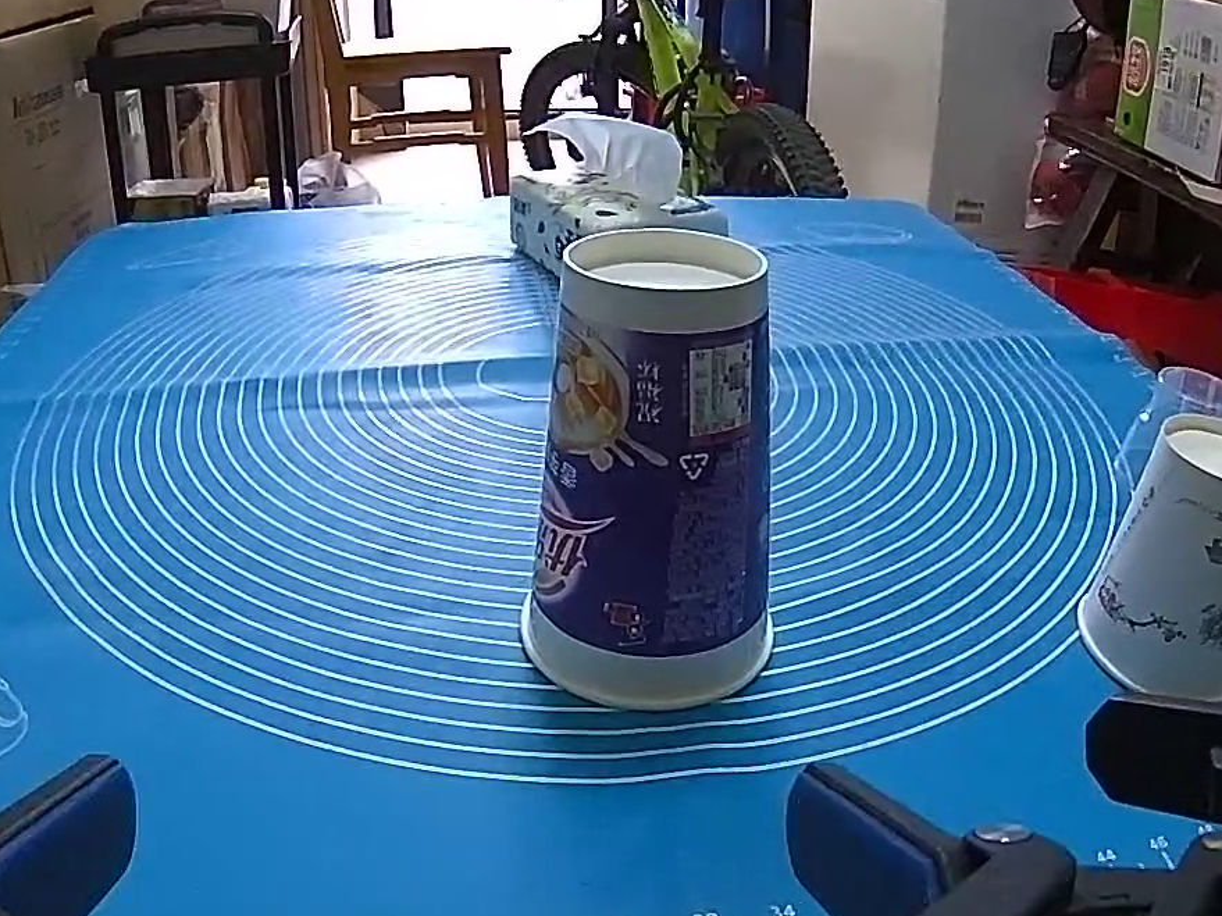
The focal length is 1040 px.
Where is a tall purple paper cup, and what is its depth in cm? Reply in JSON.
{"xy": [655, 477], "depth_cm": 27.0}
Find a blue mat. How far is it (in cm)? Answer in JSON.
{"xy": [259, 477], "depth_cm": 42.6}
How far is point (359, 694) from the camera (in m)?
0.31
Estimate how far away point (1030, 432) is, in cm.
44.3
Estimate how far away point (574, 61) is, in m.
1.75
